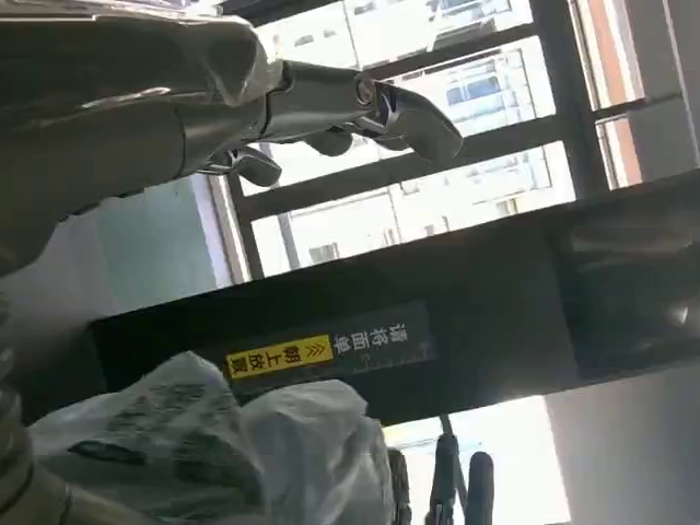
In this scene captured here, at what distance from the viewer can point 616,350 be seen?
34.2cm

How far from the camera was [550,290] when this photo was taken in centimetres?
34.6

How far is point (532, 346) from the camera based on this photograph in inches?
13.61

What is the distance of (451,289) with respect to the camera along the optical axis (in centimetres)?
35.5

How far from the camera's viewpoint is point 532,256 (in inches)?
13.67

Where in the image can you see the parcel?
(202, 448)

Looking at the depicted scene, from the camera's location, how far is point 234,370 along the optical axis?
1.254 ft

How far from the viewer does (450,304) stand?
1.164 feet
